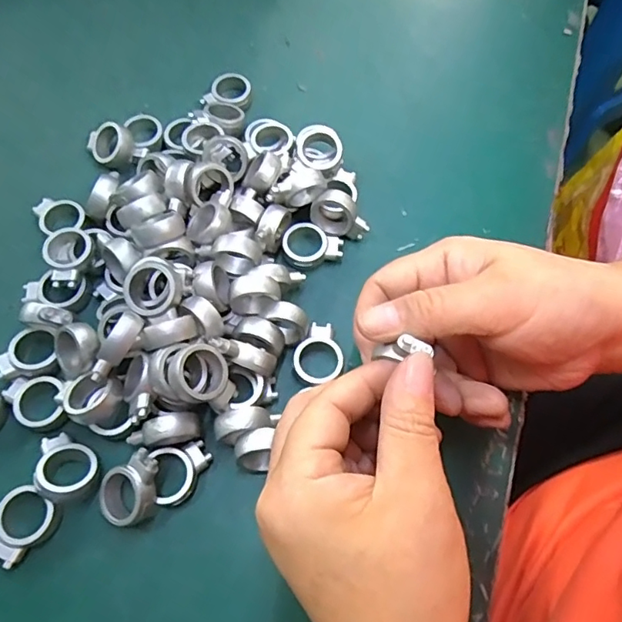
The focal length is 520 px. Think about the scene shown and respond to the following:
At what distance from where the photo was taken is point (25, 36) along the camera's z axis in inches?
14.39

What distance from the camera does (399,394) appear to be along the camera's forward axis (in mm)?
190

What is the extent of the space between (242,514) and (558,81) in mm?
346

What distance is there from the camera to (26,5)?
37.7 cm

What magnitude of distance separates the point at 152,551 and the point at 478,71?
0.36 metres

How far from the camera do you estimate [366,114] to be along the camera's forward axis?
0.35 m

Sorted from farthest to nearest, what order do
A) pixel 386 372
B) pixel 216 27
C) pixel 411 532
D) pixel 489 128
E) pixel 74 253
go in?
1. pixel 216 27
2. pixel 489 128
3. pixel 74 253
4. pixel 386 372
5. pixel 411 532

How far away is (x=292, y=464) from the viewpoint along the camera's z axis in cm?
17.5

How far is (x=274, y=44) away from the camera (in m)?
0.37

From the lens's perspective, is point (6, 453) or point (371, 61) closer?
point (6, 453)

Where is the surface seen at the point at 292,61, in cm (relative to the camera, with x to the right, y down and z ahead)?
(-1.3, -17.6, 36.5)

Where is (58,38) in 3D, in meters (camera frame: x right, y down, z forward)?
(-0.179, -0.192, 0.366)

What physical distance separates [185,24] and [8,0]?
130mm

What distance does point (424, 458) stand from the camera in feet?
0.58

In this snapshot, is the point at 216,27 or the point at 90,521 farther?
the point at 216,27

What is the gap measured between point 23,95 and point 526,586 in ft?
1.42

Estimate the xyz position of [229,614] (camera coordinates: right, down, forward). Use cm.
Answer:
(-3.5, 13.3, 22.7)

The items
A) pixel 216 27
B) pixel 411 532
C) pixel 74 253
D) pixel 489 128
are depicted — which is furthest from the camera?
pixel 216 27

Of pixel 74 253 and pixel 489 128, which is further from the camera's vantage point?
pixel 489 128

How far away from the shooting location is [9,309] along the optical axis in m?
0.28

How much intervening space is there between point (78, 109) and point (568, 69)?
33.7cm

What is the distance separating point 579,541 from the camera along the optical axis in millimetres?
283

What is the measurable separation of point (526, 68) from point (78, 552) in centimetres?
40.0
